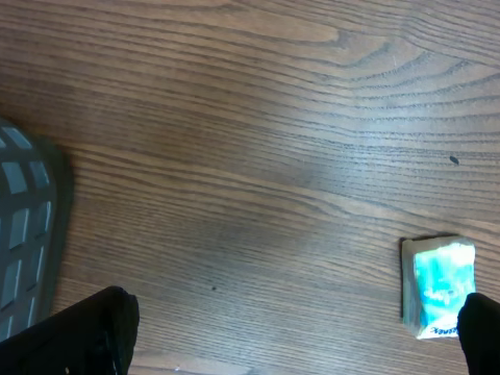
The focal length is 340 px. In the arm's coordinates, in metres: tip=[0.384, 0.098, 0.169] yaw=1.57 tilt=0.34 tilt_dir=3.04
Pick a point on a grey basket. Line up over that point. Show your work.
Grey basket: at (16, 170)
Where the gripper would land: (287, 204)
Error right in the image ≈ -0.150 m
Error up in the image ≈ 0.032 m
Image right, in the arm's axes = (cos(yaw), sin(yaw)) = (cos(1.57), sin(1.57)) = (0.001, 1.000)
Image up, in the arm's axes = (-sin(yaw), cos(yaw)) = (-1.000, 0.001)
Move = error right × image right + error up × image up = -0.150 × (0.001, 1.000) + 0.032 × (-1.000, 0.001) = (-0.032, -0.150) m
New position = tip + move = (0.384, 0.098) + (-0.032, -0.150) = (0.352, -0.052) m
Distance to move = √((-0.032)² + (-0.150)²) = 0.153 m
Already lined up (within 0.02 m)? 0.153 ≥ 0.02, so no
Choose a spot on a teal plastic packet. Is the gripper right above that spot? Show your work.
Teal plastic packet: at (436, 258)
Where the gripper would land: (287, 204)
Error right in the image ≈ 0.110 m
Error up in the image ≈ -0.036 m
Image right, in the arm's axes = (cos(yaw), sin(yaw)) = (cos(1.57), sin(1.57)) = (0.001, 1.000)
Image up, in the arm's axes = (-sin(yaw), cos(yaw)) = (-1.000, 0.001)
Move = error right × image right + error up × image up = 0.110 × (0.001, 1.000) + (-0.036) × (-1.000, 0.001) = (0.036, 0.110) m
New position = tip + move = (0.384, 0.098) + (0.036, 0.110) = (0.420, 0.208) m
Distance to move = √(0.036² + 0.110²) = 0.116 m
Lined up (within 0.02 m)? 0.116 ≥ 0.02, so no
